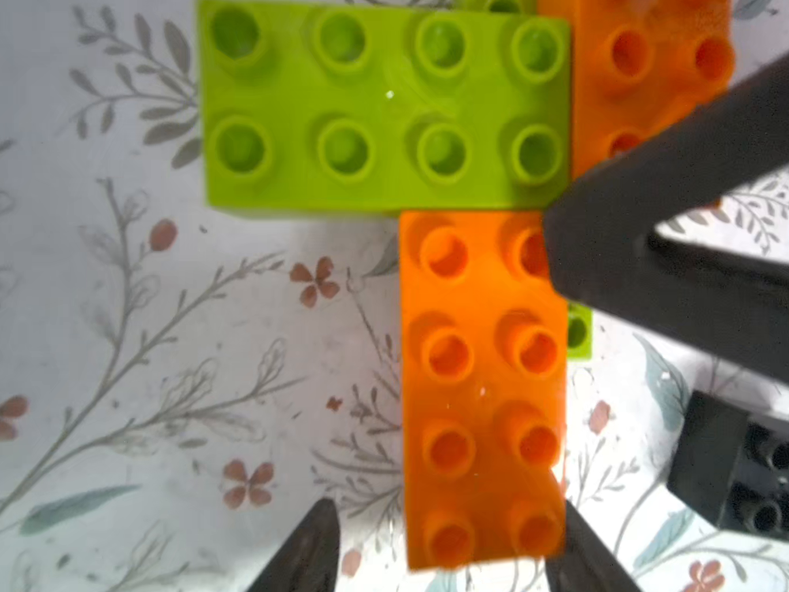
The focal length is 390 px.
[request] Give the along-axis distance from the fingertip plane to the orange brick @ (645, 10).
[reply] 0.7 inches
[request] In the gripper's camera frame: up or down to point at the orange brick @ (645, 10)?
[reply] up
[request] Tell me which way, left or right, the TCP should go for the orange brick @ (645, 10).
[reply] right
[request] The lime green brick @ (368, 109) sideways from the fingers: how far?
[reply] 0.5 inches to the left
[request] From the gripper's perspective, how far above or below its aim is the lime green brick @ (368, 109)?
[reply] 3.4 inches up
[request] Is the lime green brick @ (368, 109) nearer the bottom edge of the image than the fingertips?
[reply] no
